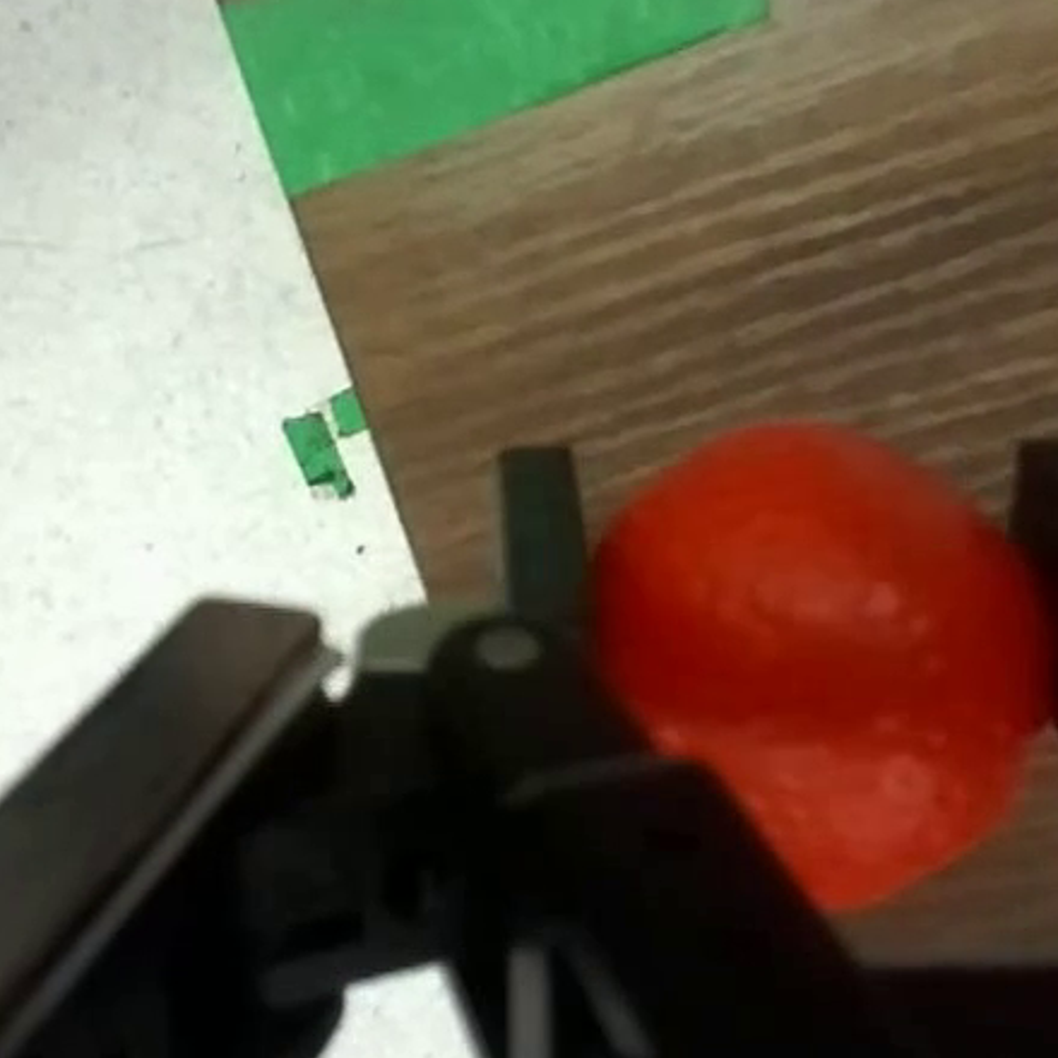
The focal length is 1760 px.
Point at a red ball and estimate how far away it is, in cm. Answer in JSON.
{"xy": [818, 662], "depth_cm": 14.4}
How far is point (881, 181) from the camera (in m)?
0.191
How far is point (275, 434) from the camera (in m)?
0.887
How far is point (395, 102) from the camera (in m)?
0.200
